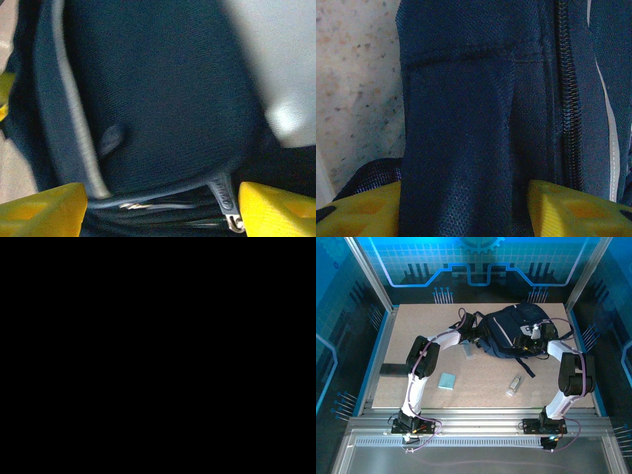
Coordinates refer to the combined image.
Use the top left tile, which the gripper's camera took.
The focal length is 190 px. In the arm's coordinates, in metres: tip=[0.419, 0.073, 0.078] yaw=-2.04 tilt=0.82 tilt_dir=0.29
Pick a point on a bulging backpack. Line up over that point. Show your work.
Bulging backpack: pixel (163, 89)
Where the gripper would land: (163, 191)
Gap right in the picture ≈ -0.003 m
Gap up in the picture ≈ 0.052 m
Picture right, in the arm's axes = (cos(yaw), sin(yaw)) = (cos(-2.04), sin(-2.04)) = (-0.452, -0.892)
Picture up, in the arm's axes = (-sin(yaw), cos(yaw)) = (0.892, -0.452)
Move = gap right × picture right + gap up × picture up = -0.003 × (-0.452, -0.892) + 0.052 × (0.892, -0.452) = (0.048, -0.021) m
Goal = tip + move = (0.419, 0.073) + (0.048, -0.021) = (0.467, 0.052) m
Length of the move = √(0.048² + (-0.021)²) = 0.052 m
Lined up before moving (within 0.02 m)? 0.052 ≥ 0.02, so no
